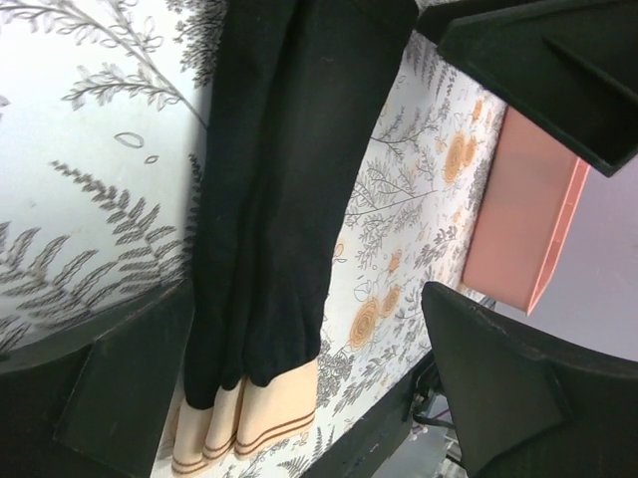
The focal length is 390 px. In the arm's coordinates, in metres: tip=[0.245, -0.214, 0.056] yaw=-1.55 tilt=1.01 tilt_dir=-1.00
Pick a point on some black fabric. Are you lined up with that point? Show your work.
Black fabric: pixel (293, 123)
Where the gripper would land if lowered vertically: (281, 279)
Offset right in the picture ≈ 0.006 m
Offset up in the picture ≈ 0.060 m
Picture right, in the arm's axes = (cos(yaw), sin(yaw)) = (cos(-1.55), sin(-1.55)) = (0.021, -1.000)
Picture up, in the arm's axes = (-sin(yaw), cos(yaw)) = (1.000, 0.021)
Move = offset right * picture right + offset up * picture up = 0.006 * (0.021, -1.000) + 0.060 * (1.000, 0.021) = (0.060, -0.005) m
New position = tip + move = (0.245, -0.214) + (0.060, -0.005) = (0.305, -0.219) m
Length of the move = sqrt(0.060^2 + (-0.005)^2) = 0.060 m
Lined up (within 0.02 m)? 0.060 >= 0.02, so no
